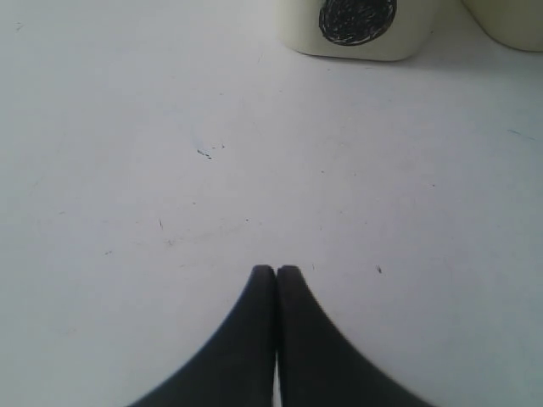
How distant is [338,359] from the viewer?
73mm

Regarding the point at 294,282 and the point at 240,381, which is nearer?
the point at 240,381

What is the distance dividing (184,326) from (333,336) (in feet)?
0.356

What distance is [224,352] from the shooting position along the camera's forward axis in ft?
0.245

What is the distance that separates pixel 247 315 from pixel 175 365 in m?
0.097

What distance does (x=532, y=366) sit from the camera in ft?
0.595

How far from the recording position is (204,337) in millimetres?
175

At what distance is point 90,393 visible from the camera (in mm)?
157

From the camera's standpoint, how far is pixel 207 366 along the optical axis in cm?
7.0

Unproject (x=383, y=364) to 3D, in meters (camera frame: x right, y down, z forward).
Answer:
(0.048, 0.076, 0.178)

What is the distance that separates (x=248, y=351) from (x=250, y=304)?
18 millimetres

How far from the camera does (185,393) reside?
62mm

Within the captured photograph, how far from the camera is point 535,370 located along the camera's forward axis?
18.0 cm

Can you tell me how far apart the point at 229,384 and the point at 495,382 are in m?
0.160

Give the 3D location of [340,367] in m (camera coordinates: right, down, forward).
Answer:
(0.012, 0.030, 0.070)

